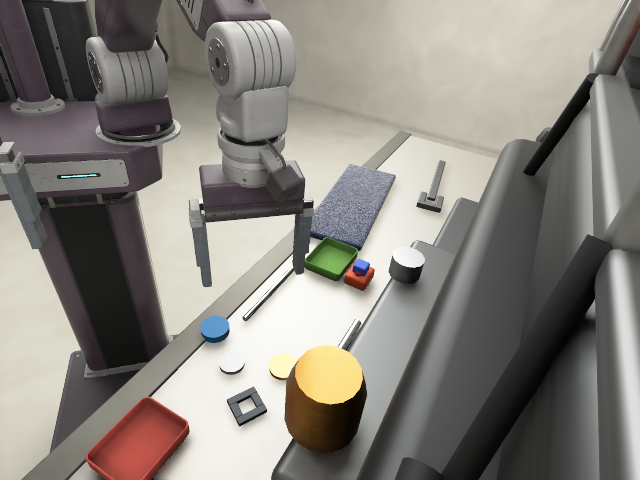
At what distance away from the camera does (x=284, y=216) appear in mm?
2594

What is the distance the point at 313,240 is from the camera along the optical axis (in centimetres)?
101.2

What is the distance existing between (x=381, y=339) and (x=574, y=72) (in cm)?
339.1

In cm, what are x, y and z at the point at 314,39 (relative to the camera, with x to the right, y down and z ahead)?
(-5.3, -194.0, 394.5)

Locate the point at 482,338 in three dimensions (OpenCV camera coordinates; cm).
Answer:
(15.8, 9.6, 39.6)

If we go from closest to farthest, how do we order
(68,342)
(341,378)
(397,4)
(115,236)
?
(341,378)
(115,236)
(68,342)
(397,4)

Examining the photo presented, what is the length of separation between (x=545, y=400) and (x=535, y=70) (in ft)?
12.050

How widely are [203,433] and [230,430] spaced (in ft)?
0.130

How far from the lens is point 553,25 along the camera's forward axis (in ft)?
9.910

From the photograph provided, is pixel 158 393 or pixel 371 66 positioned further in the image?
pixel 371 66

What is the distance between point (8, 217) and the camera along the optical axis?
2.351m

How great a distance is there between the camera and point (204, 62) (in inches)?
185.29

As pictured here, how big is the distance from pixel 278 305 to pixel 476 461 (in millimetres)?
606

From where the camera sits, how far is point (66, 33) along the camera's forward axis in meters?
0.774

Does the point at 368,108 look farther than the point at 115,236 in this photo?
Yes

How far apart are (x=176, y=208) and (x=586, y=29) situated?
3143 millimetres

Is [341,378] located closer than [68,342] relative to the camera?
Yes

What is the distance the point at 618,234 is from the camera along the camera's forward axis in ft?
0.687

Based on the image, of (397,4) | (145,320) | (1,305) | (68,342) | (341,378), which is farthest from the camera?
(397,4)

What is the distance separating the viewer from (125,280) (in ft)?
3.764

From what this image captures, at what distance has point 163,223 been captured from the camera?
2.429 m

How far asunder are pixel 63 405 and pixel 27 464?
29.4 centimetres

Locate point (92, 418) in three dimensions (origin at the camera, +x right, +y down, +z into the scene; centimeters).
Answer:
(-34.0, 26.7, 60.9)
